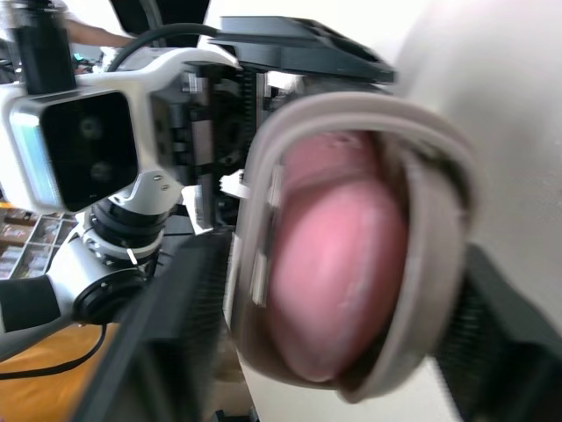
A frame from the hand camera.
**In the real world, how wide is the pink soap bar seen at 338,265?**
2.6 cm

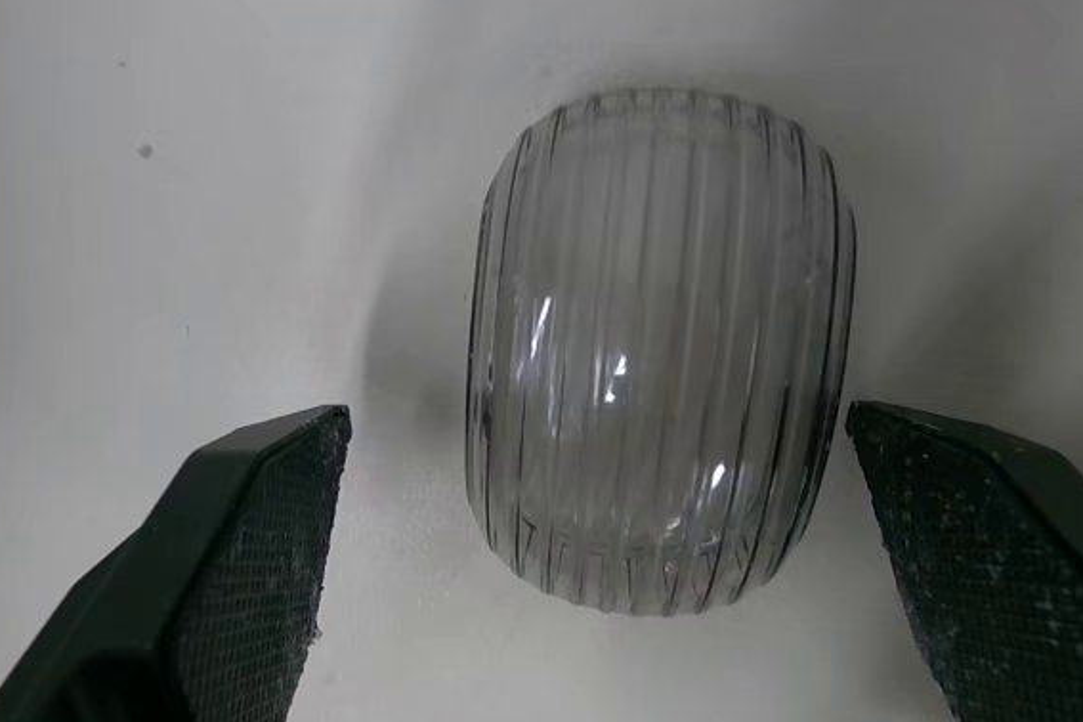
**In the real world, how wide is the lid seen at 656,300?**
4.3 cm

